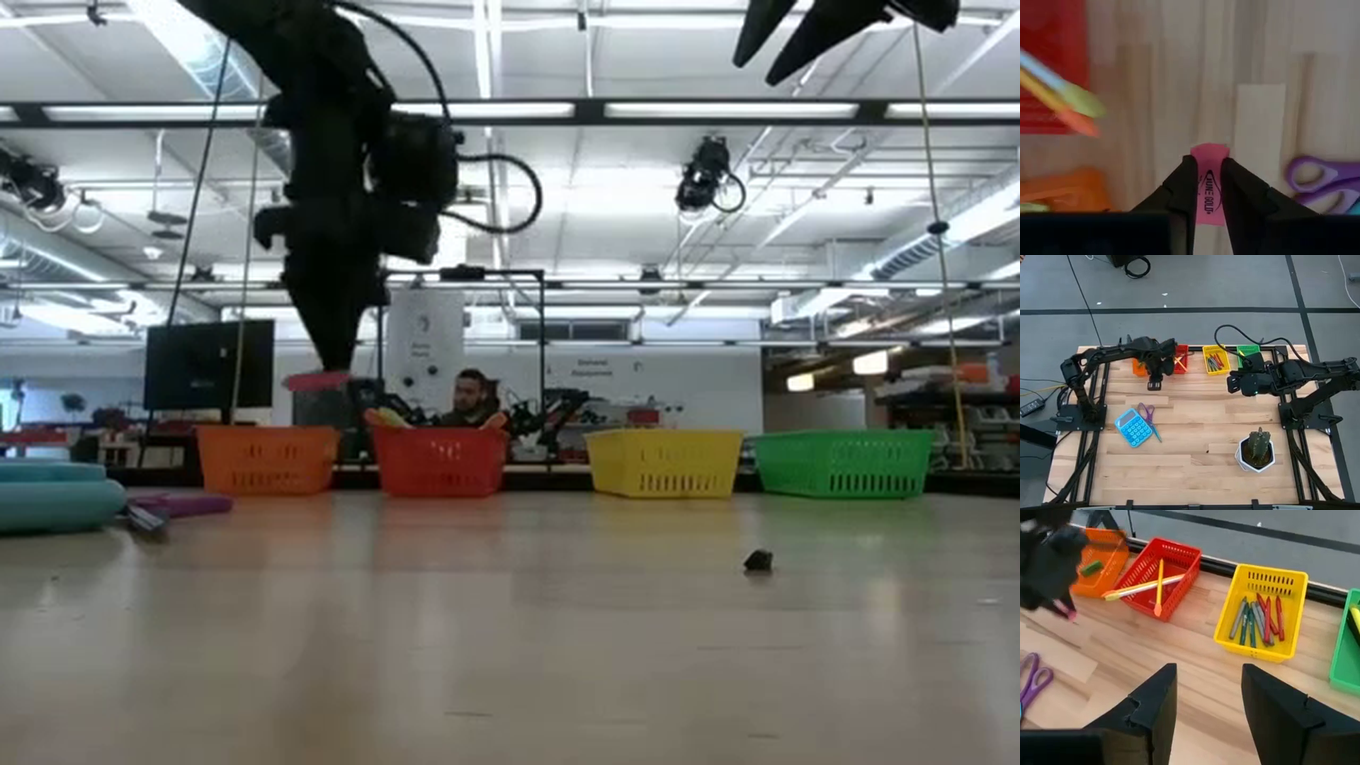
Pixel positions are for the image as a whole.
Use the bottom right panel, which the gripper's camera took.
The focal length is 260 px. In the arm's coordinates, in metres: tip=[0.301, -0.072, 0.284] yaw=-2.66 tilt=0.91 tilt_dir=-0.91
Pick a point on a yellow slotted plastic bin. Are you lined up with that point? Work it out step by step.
Yellow slotted plastic bin: at (1262, 603)
Where the gripper would land, going straight down: (1245, 749)
Offset right in the picture ≈ 0.056 m
Offset up in the picture ≈ 0.232 m
Picture right, in the arm's axes = (cos(yaw), sin(yaw)) = (cos(-2.66), sin(-2.66)) = (-0.886, -0.463)
Picture up, in the arm's axes = (-sin(yaw), cos(yaw)) = (0.463, -0.886)
Move = offset right × picture right + offset up × picture up = 0.056 × (-0.886, -0.463) + 0.232 × (0.463, -0.886) = (0.058, -0.231) m
Target = tip + move = (0.301, -0.072) + (0.058, -0.231) = (0.359, -0.303) m
Length of the move = √(0.058² + (-0.231)²) = 0.238 m
Lined up (within 0.02 m)? 0.238 ≥ 0.02, so no
